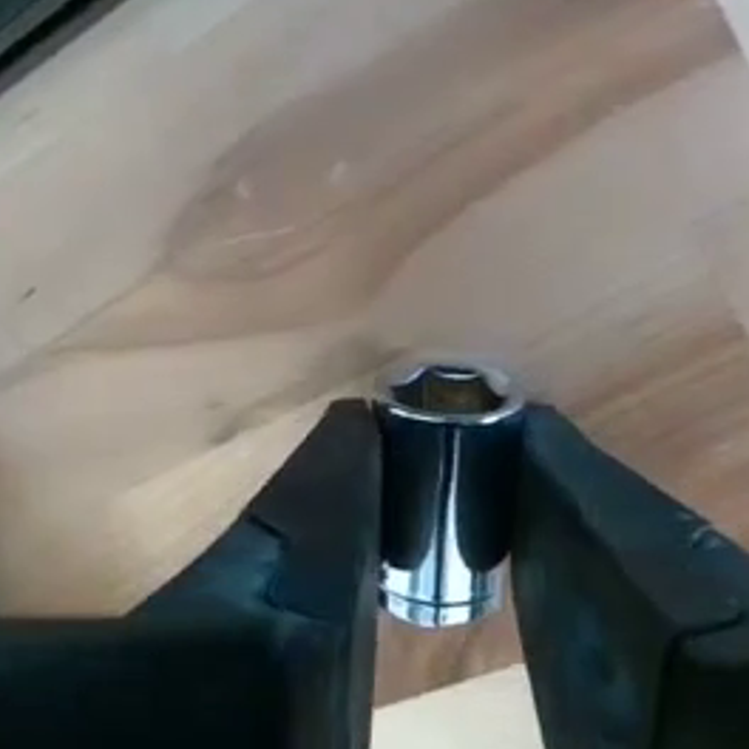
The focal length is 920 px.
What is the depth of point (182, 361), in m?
0.112
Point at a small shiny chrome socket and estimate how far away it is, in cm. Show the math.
Position in the image: (444, 489)
Edges: (450, 364), (454, 625)
Span in pixels = sqrt((454 - 450)^2 + (625 - 364)^2) = 261 px
Real span ≈ 2.7 cm
Depth = focal length * real span / span in pixels = 920 * 2.7 / 261 = 9.5 cm
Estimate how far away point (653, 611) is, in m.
0.061
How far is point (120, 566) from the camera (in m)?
0.124
